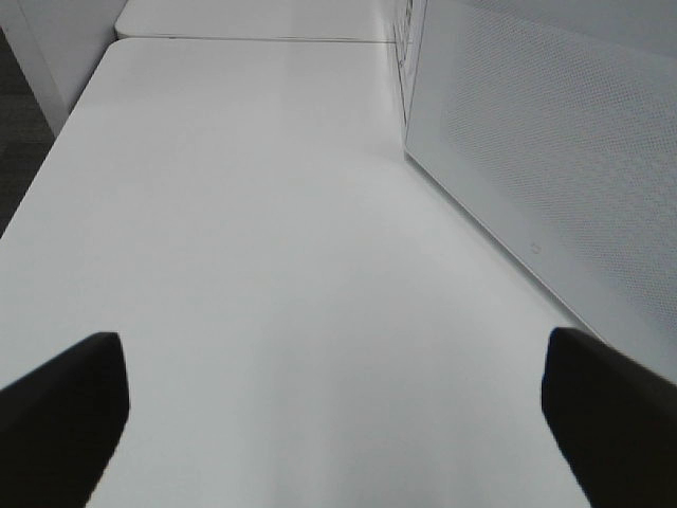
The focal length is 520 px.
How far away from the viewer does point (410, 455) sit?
32.4 cm

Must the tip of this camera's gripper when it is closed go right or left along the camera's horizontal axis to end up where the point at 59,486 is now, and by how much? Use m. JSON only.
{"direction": "left", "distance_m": 0.049}

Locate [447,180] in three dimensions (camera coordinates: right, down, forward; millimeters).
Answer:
(101, -46, 474)

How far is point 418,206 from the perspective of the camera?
0.472 metres

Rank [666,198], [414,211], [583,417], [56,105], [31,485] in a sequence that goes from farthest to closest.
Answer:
[56,105] > [414,211] > [666,198] > [583,417] > [31,485]

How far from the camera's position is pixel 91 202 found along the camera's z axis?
0.468 meters

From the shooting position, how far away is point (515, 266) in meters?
0.426

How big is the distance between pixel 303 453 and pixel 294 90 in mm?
403

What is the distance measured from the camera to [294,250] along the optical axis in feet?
1.423

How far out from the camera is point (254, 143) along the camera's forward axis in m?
0.529

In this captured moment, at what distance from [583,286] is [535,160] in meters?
0.098

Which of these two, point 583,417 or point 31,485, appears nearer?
point 31,485

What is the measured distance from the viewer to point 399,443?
32.9cm

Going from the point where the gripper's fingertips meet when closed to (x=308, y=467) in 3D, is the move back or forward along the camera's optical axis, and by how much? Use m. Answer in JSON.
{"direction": "forward", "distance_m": 0.198}

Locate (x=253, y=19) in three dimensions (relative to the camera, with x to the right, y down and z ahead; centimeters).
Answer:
(-11.2, -28.6, 71.0)

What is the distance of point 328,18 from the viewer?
71.9 cm

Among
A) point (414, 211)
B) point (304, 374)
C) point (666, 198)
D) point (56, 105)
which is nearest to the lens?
point (666, 198)

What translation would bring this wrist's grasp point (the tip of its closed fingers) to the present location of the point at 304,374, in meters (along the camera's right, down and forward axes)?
(-0.022, 0.067, 0.239)

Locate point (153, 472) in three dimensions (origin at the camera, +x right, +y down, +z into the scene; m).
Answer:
(-0.110, 0.145, 0.316)

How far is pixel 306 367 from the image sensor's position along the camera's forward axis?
363 mm

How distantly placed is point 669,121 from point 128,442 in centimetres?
36.4

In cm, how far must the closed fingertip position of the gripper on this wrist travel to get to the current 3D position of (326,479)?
22.6

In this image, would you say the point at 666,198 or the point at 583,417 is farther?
the point at 666,198

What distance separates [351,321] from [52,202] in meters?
0.290

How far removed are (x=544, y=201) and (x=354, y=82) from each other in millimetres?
302

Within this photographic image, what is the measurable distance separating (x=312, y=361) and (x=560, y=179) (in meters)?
0.212

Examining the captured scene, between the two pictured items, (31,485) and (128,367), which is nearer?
(31,485)
